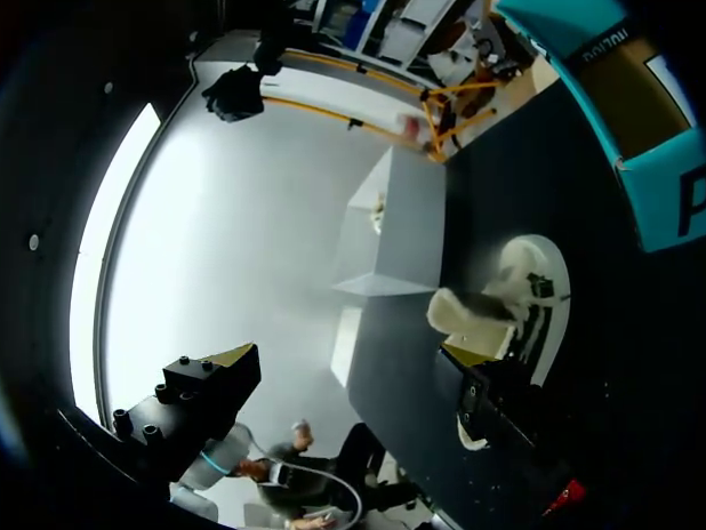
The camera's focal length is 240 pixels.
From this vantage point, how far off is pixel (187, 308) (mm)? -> ~1355 millimeters
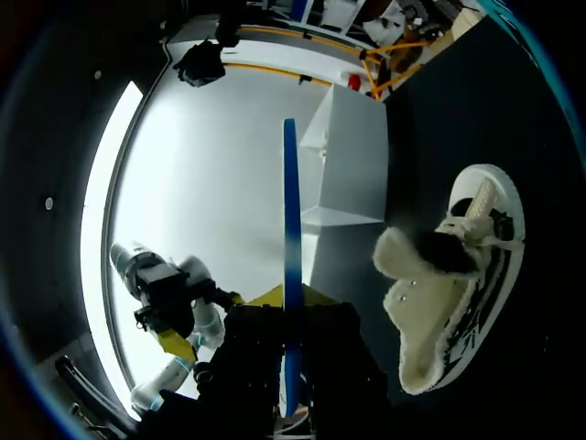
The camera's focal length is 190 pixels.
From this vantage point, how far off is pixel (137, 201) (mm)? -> ~1334 millimeters
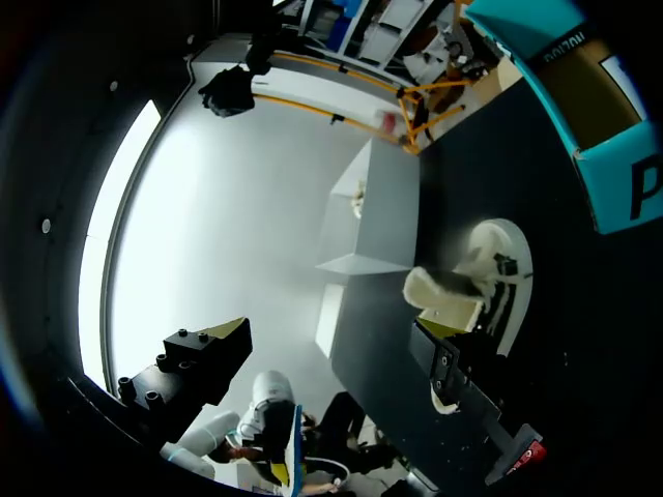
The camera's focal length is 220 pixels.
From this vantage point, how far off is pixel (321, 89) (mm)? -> ~1758 millimeters
